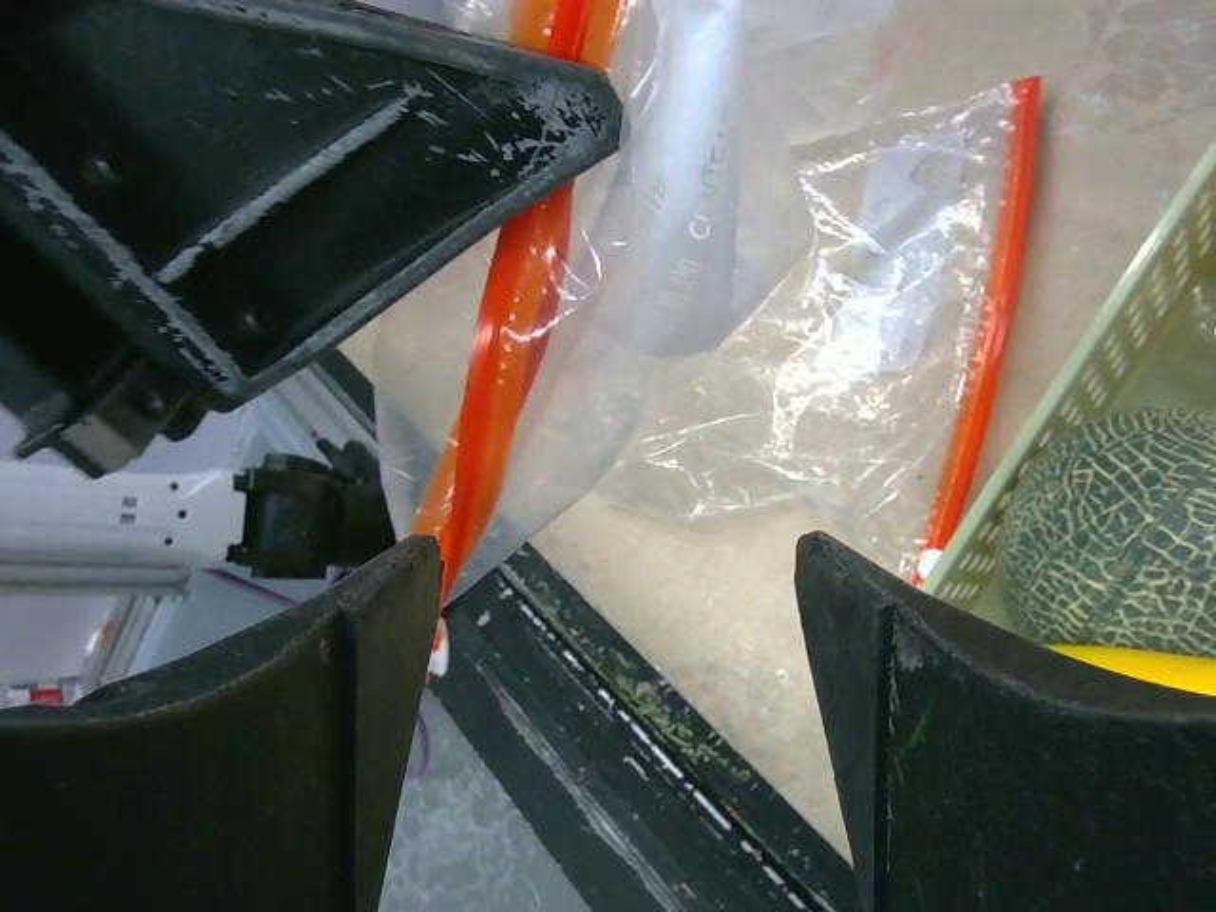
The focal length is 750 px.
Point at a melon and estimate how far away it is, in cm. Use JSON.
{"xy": [1108, 540], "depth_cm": 24.1}
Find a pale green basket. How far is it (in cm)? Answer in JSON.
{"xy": [1146, 352], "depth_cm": 33.8}
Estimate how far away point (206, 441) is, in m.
0.790
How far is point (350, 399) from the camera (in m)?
0.706
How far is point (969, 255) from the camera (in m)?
0.394
